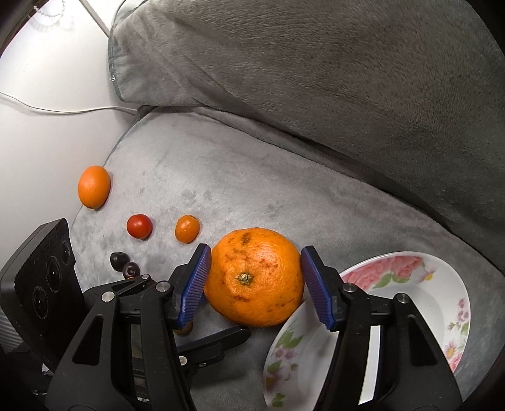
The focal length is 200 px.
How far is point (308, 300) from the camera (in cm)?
11.3
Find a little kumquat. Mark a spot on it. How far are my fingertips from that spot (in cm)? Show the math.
Where the fingertips would meet: at (255, 253), depth ≈ 12.9 cm
Little kumquat: at (187, 228), depth ≈ 17.8 cm
Ahead = object depth - fingertip depth = 17.8 - 12.9 = 4.9 cm
Right of the fingertips ≈ -6.5 cm
Down from the fingertips ≈ -0.9 cm
Straight-line distance = sqrt(ahead^2 + right^2 + down^2) = sqrt(4.9^2 + (-6.5)^2 + (-0.9)^2) = 8.2 cm
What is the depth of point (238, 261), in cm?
11.6
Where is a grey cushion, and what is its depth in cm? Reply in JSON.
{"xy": [252, 177], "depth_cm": 19.6}
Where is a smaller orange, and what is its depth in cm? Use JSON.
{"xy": [94, 187], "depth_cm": 23.8}
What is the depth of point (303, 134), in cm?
16.3
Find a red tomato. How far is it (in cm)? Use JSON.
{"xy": [139, 226], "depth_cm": 19.4}
